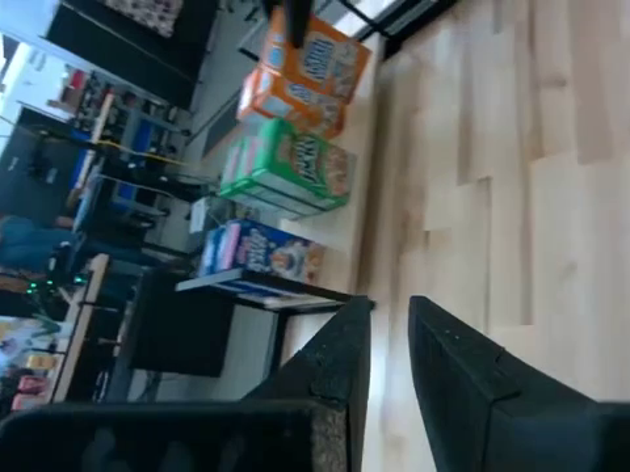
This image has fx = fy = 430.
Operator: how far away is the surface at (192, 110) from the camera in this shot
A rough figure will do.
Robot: 534 cm
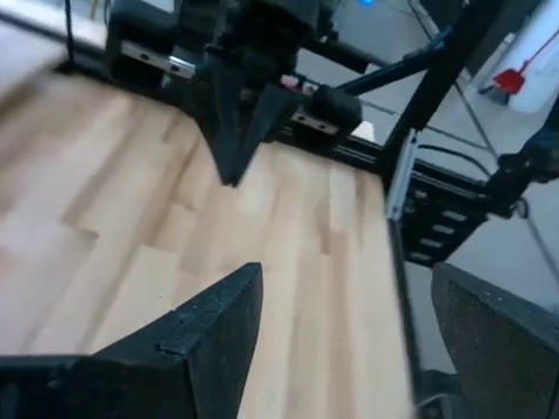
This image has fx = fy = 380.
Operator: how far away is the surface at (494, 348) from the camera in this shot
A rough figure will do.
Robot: 7 cm
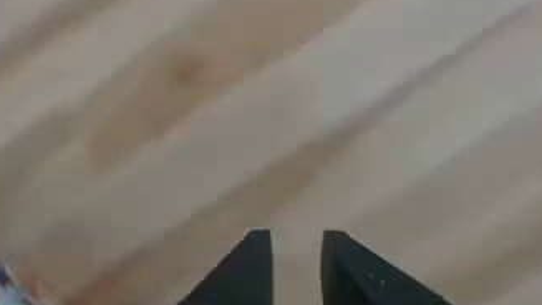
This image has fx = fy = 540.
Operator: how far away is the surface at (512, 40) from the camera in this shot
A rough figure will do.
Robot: 28 cm
